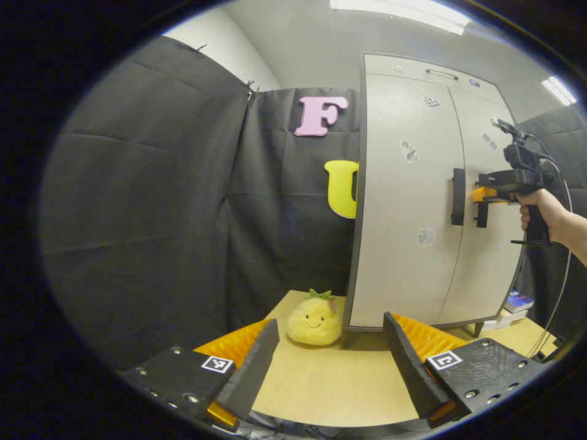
[request] Distance of the yellow plush toy at (314, 319) from the lens?
[reply] I'd say 53.0 centimeters.
[request] Distance between the point at (205, 118) and the yellow plush toy at (314, 319) please
[reply] approx 108.0 centimeters
[request] Which is more close to camera, the point at (205, 118) or the point at (370, 139)?
[reply] Should be the point at (370, 139).
[request] Estimate the real-world distance between the point at (342, 183) and the point at (447, 197).
[reply] About 57.4 centimeters.
[request] what's the real distance the point at (452, 161) to the point at (244, 102)
[reply] They're about 120.2 centimeters apart.
